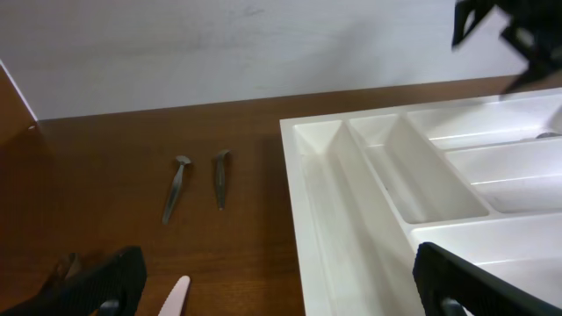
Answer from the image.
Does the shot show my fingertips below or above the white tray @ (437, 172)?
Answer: below
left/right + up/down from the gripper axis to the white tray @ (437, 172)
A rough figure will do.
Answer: right 0.18 meters, down 0.08 meters
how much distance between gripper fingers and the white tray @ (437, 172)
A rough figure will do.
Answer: 0.29 meters
